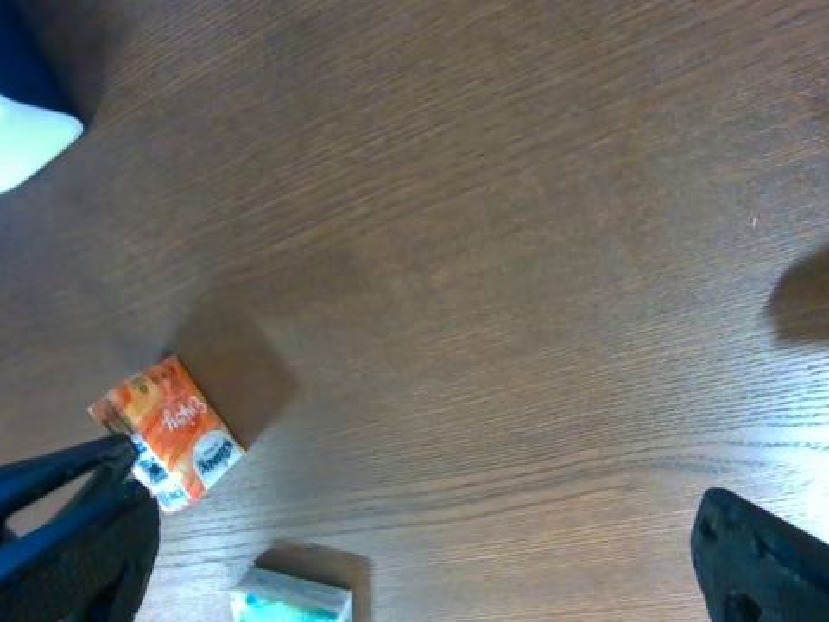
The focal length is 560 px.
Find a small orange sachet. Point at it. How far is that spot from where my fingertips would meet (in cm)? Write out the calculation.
Where the fingertips would meet: pixel (422, 515), depth ≈ 9.5 cm
Small orange sachet: pixel (154, 408), depth ≈ 30.3 cm
Ahead = object depth - fingertip depth = 30.3 - 9.5 = 20.8 cm
Right of the fingertips ≈ -14.6 cm
Down from the fingertips ≈ 1.9 cm
Straight-line distance = sqrt(ahead^2 + right^2 + down^2) = sqrt(20.8^2 + (-14.6)^2 + 1.9^2) = 25.5 cm
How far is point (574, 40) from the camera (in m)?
0.234
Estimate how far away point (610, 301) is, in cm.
26.1
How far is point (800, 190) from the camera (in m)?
0.228
